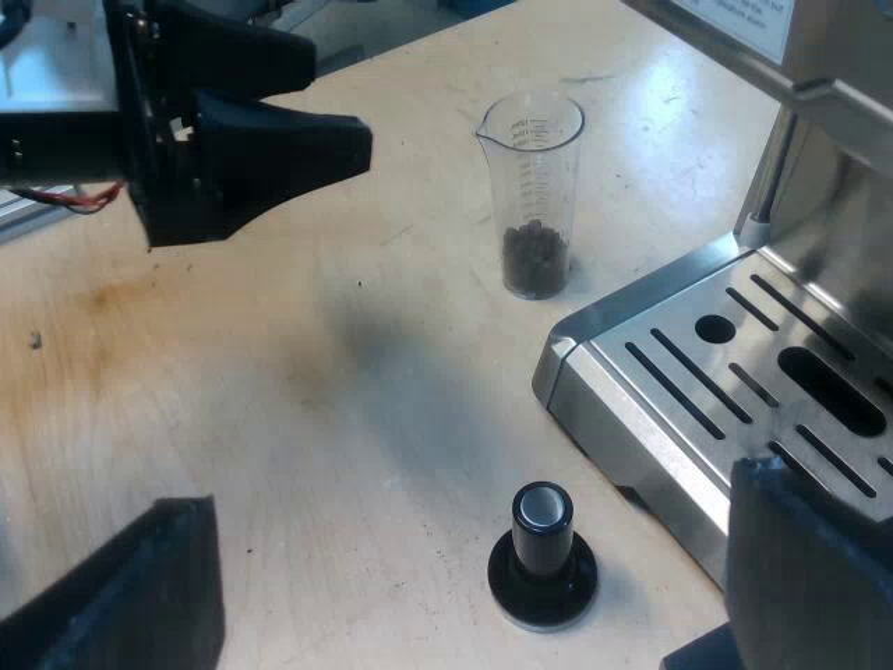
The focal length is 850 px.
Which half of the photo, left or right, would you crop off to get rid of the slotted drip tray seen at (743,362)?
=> Right.
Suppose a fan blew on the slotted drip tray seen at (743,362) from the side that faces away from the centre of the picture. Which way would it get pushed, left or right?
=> Left.
